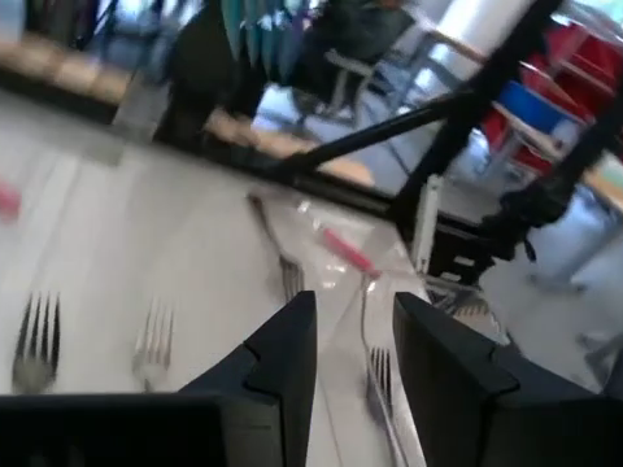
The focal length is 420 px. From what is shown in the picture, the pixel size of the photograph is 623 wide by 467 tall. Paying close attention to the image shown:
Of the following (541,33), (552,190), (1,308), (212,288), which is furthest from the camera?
(552,190)

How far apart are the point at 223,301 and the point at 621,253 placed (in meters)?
3.122

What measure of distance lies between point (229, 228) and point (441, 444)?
0.482 meters

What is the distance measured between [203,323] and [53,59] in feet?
1.502

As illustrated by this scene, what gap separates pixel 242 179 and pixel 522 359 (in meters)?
0.600

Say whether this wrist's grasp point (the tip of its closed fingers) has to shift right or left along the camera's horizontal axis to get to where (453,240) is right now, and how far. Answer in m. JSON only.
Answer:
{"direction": "right", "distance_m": 0.249}

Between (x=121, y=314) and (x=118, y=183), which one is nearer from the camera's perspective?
(x=121, y=314)

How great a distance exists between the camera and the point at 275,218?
60.4 cm

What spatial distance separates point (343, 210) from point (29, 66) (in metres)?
0.486

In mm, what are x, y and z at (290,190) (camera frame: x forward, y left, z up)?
(682, 35, 70)

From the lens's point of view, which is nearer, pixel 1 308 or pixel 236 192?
pixel 1 308

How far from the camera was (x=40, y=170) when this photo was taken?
452 mm

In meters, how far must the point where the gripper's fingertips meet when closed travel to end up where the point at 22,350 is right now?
0.298

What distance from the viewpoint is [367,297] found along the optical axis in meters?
0.567

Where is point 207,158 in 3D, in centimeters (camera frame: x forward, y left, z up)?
(60.4, 15.0, 10.7)

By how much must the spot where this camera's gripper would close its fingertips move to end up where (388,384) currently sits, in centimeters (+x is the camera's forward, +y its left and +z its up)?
(35.5, -7.4, -14.8)

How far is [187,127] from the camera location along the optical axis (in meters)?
0.574

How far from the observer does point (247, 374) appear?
0.209ft

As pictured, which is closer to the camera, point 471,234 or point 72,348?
point 72,348

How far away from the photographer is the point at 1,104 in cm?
50.1

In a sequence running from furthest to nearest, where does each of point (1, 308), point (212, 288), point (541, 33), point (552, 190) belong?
point (552, 190), point (541, 33), point (212, 288), point (1, 308)

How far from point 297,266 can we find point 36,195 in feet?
0.974

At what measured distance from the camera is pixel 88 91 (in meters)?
0.564

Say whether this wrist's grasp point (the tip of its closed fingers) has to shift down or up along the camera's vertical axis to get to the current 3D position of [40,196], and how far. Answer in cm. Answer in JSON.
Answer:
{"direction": "up", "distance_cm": 5.7}

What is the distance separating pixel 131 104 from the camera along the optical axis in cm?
59.1

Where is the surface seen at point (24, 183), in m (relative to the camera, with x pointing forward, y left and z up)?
(0.427, 0.292, 0.051)

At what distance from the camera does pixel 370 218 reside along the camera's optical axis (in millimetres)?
743
